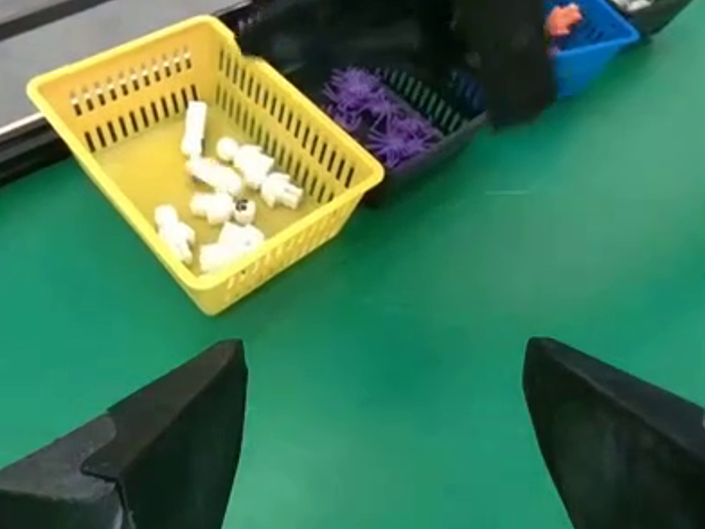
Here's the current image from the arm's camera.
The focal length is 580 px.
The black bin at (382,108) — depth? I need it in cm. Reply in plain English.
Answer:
Approximately 37.9cm.
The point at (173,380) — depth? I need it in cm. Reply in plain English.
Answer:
Approximately 8.4cm.
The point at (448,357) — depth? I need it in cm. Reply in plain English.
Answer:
Approximately 29.9cm.
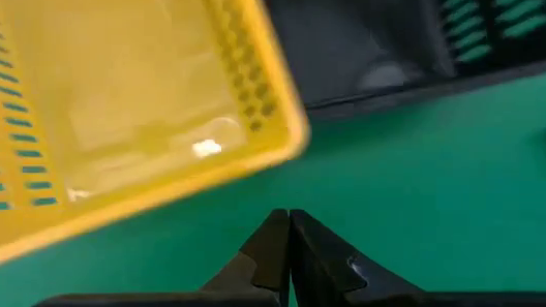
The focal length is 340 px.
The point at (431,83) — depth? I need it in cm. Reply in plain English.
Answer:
Approximately 16.9cm.
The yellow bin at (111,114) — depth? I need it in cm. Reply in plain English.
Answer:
Approximately 15.1cm.
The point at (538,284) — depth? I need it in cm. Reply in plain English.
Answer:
Approximately 16.4cm.
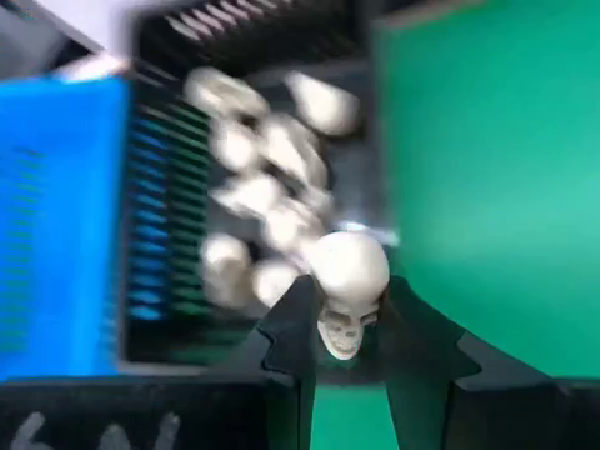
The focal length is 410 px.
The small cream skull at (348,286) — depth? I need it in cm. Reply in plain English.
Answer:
Approximately 9.8cm.
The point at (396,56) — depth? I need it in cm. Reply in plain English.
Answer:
Approximately 18.3cm.
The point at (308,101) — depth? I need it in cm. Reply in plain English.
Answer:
Approximately 18.4cm.
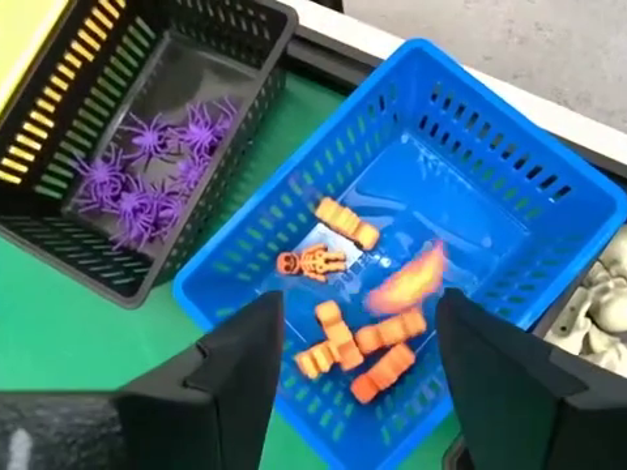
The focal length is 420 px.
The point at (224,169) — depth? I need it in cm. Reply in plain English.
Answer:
Approximately 20.3cm.
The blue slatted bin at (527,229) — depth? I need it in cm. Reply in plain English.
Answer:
Approximately 21.2cm.
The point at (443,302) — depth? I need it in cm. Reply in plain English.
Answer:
Approximately 9.9cm.
